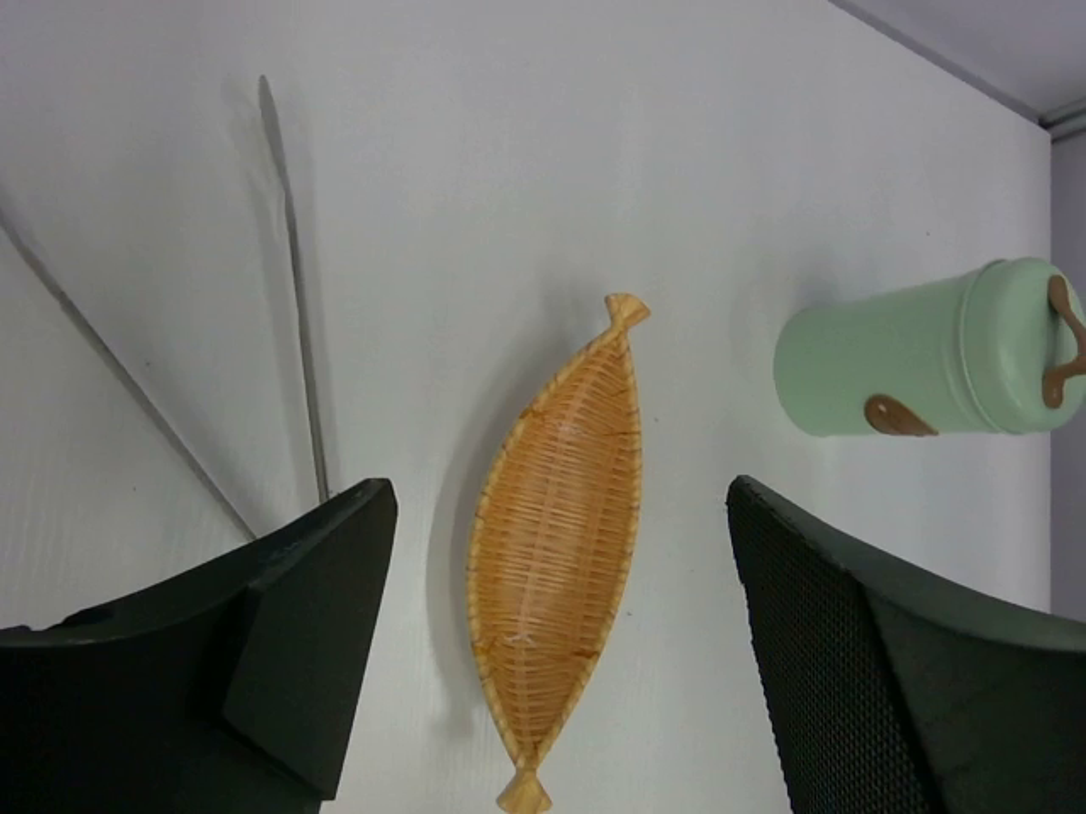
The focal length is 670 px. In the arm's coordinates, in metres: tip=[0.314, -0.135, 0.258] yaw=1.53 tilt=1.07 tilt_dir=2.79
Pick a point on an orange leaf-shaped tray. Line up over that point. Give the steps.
Orange leaf-shaped tray: pixel (560, 501)
Going straight down, the gripper lands at: (343, 488)
Offset right in the picture ~ 0.131 m
Offset up in the picture ~ -0.008 m
Picture right, in the arm's axes = (cos(yaw), sin(yaw)) = (cos(1.53), sin(1.53)) = (0.041, 0.999)
Picture up, in the arm's axes = (-sin(yaw), cos(yaw)) = (-0.999, 0.041)
Move = offset right * picture right + offset up * picture up = 0.131 * (0.041, 0.999) + (-0.008) * (-0.999, 0.041) = (0.013, 0.131) m
Target = tip + move = (0.314, -0.135) + (0.013, 0.131) = (0.327, -0.004) m
Distance to move = sqrt(0.013**2 + 0.131**2) = 0.132 m
Lined up already (within 0.02 m)? 0.132 >= 0.02, so no
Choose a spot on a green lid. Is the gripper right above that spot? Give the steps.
Green lid: pixel (1015, 338)
Going straight down, the gripper lands at: (343, 488)
Offset right in the picture ~ 0.343 m
Offset up in the picture ~ 0.085 m
Picture right, in the arm's axes = (cos(yaw), sin(yaw)) = (cos(1.53), sin(1.53)) = (0.041, 0.999)
Picture up, in the arm's axes = (-sin(yaw), cos(yaw)) = (-0.999, 0.041)
Move = offset right * picture right + offset up * picture up = 0.343 * (0.041, 0.999) + 0.085 * (-0.999, 0.041) = (-0.071, 0.346) m
Target = tip + move = (0.314, -0.135) + (-0.071, 0.346) = (0.243, 0.211) m
Distance to move = sqrt((-0.071)**2 + 0.346**2) = 0.353 m
Lined up (within 0.02 m)? 0.353 >= 0.02, so no
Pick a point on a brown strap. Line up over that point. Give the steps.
Brown strap: pixel (1058, 373)
Going straight down, the gripper lands at: (343, 488)
Offset right in the picture ~ 0.368 m
Offset up in the picture ~ 0.065 m
Picture right, in the arm's axes = (cos(yaw), sin(yaw)) = (cos(1.53), sin(1.53)) = (0.041, 0.999)
Picture up, in the arm's axes = (-sin(yaw), cos(yaw)) = (-0.999, 0.041)
Move = offset right * picture right + offset up * picture up = 0.368 * (0.041, 0.999) + 0.065 * (-0.999, 0.041) = (-0.050, 0.370) m
Target = tip + move = (0.314, -0.135) + (-0.050, 0.370) = (0.264, 0.235) m
Distance to move = sqrt((-0.050)**2 + 0.370**2) = 0.373 m
Lined up already (within 0.02 m)? 0.373 >= 0.02, so no
